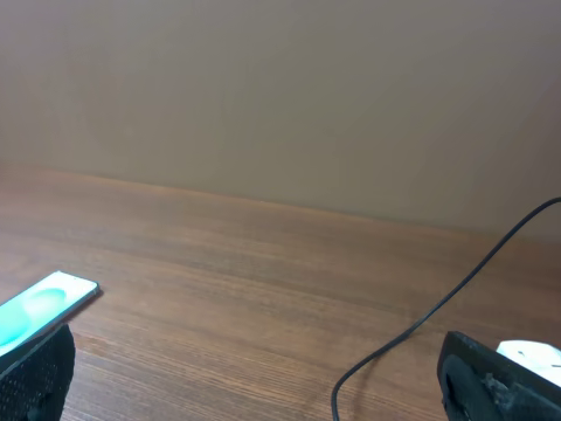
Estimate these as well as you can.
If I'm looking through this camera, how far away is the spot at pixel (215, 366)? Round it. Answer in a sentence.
The camera is 32 cm from the spot at pixel (215, 366).
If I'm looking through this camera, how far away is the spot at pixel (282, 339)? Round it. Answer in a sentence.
The camera is 36 cm from the spot at pixel (282, 339).
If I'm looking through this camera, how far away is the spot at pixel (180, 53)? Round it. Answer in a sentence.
The camera is 59 cm from the spot at pixel (180, 53).
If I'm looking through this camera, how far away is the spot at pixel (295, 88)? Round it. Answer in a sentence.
The camera is 57 cm from the spot at pixel (295, 88).
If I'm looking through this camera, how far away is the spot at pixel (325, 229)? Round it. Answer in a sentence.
The camera is 57 cm from the spot at pixel (325, 229).
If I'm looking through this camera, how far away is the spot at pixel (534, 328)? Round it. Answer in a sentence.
The camera is 39 cm from the spot at pixel (534, 328).
